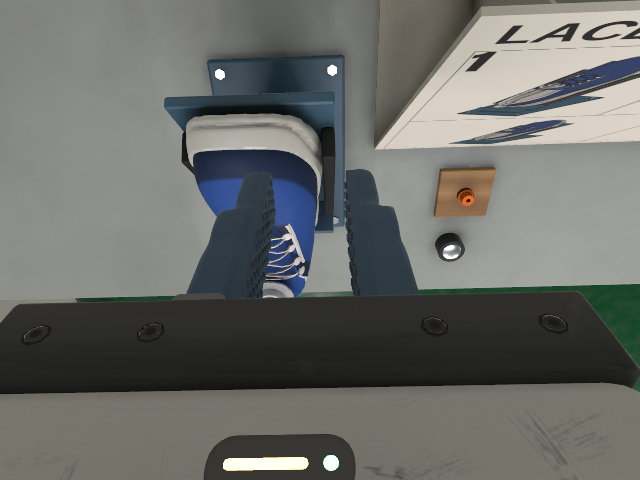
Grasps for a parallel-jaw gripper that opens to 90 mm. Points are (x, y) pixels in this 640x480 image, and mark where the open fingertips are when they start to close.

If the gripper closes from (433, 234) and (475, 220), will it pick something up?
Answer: No

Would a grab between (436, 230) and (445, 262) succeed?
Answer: Yes

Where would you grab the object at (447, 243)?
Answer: [[427, 253], [469, 236]]

